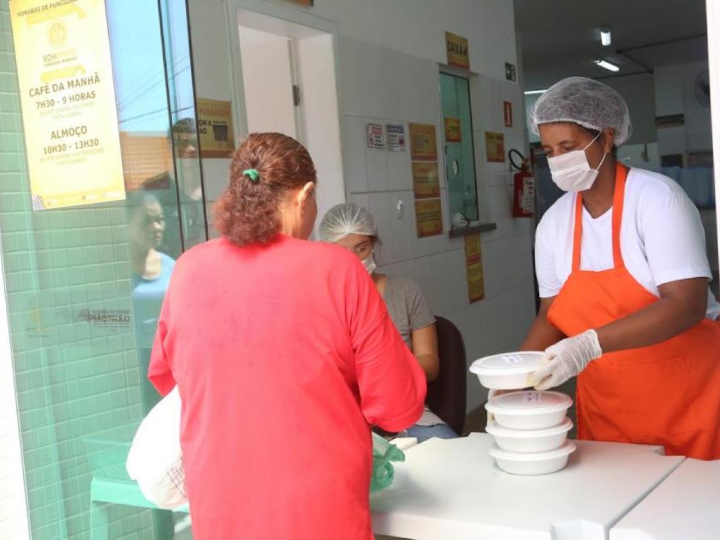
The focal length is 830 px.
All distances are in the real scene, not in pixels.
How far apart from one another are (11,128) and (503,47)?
14.5ft

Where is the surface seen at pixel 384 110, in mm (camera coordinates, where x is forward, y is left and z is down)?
(4468, -132, -856)

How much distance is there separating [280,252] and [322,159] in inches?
104

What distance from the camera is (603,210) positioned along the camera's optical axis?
2287 mm

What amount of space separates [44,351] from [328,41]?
211 cm

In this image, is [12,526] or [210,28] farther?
[210,28]

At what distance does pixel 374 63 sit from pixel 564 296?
243cm

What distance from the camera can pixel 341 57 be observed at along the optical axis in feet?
13.3

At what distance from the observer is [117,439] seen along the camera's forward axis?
8.26 ft

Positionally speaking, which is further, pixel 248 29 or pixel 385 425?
pixel 248 29

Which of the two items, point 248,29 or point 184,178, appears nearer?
point 184,178

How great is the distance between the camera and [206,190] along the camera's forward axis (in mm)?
3201

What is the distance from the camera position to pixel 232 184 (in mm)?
1592

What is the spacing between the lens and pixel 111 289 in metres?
2.44

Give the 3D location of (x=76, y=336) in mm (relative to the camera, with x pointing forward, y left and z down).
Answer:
(2563, 871, 205)

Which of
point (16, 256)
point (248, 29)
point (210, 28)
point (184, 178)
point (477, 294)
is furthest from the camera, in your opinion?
point (477, 294)

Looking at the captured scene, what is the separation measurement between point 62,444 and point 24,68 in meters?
1.17

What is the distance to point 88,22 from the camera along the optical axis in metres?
2.32

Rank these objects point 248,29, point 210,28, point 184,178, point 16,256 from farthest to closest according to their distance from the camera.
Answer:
point 248,29 > point 210,28 > point 16,256 > point 184,178

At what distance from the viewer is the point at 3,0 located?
8.27 feet

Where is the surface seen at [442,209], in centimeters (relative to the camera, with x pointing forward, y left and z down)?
(510, -51, -37)

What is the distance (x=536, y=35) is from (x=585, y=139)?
790 centimetres

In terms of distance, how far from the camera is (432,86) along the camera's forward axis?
502 cm
